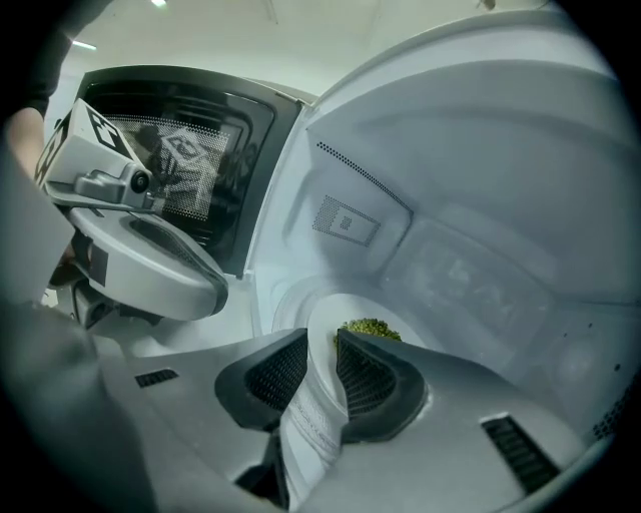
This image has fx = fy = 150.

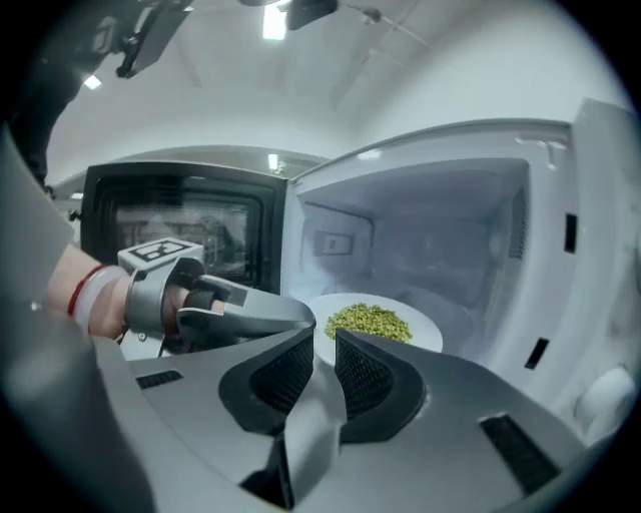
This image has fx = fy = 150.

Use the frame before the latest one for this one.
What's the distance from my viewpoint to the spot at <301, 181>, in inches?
~6.5 inches.
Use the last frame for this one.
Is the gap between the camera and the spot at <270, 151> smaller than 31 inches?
No.
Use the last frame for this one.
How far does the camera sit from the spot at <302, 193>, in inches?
~9.1 inches.
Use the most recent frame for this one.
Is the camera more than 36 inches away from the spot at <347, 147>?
Yes.
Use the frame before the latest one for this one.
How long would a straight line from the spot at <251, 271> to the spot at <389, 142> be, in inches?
~8.6 inches.
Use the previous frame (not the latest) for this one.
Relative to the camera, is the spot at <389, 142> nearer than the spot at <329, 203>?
Yes.
